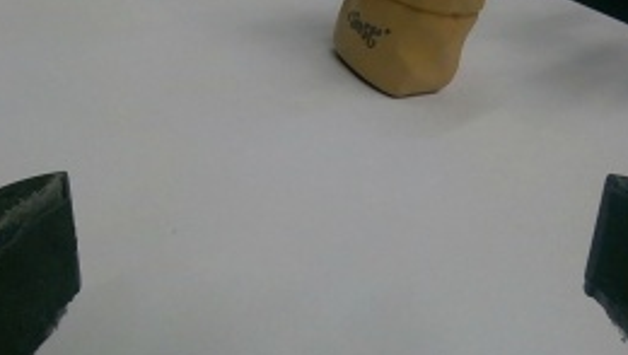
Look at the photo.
**How long would a straight line from pixel 73,109 to pixel 356,184 be in cm?**
14.2 centimeters

**How long would a straight line from pixel 513,49 to pixel 597,334 be in cm?**
29.0 centimeters

**How long would a straight line from pixel 344,199 to pixel 373,95 be in cm?**
10.5 centimeters

**Looking at this photo, is pixel 373,95 farther from the camera than pixel 597,334? Reply YES or NO.**
YES

**Quick sanity check: pixel 344,199 more than 11 centimeters out from the camera? Reply YES or NO.**
YES

**Which is at less depth: pixel 513,49 or pixel 356,184?**
pixel 356,184

**Give me the range from the camera to pixel 32,291. Give it in cm.**
6.9 centimeters

